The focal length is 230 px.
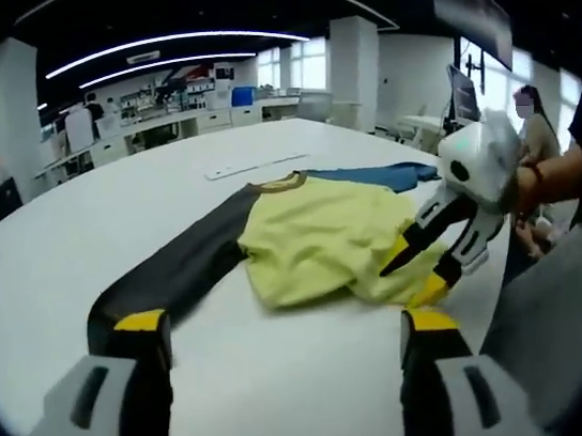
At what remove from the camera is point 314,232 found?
319 mm

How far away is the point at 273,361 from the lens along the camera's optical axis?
6.60 inches

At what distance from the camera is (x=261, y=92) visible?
14.197ft

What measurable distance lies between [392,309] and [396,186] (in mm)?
314

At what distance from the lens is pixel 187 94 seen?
179.10 inches

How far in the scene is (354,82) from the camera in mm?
3534

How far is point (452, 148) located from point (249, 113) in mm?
2578

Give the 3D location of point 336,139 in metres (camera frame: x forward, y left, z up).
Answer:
(0.807, -0.174, 0.297)

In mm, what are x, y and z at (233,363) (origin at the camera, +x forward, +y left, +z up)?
(164, 49, -129)

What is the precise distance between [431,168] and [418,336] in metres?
0.584

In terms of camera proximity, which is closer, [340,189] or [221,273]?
[221,273]

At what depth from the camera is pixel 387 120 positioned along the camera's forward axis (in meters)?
4.273

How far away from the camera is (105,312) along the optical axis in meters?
0.178

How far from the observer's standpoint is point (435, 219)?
19.6 centimetres

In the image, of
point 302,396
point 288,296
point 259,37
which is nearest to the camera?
point 302,396

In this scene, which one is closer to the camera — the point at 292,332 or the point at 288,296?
the point at 292,332

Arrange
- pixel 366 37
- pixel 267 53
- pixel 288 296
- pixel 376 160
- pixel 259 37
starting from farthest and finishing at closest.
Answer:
pixel 267 53 > pixel 259 37 > pixel 366 37 > pixel 376 160 > pixel 288 296

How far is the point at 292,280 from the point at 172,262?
160 millimetres

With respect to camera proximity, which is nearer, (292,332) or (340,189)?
(292,332)

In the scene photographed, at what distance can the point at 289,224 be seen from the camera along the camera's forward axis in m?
0.332

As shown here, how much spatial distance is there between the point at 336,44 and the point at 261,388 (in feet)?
16.066

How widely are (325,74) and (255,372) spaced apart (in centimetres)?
549.6

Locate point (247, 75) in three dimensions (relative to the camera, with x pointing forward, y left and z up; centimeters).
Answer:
(577.6, 127.4, 434.9)
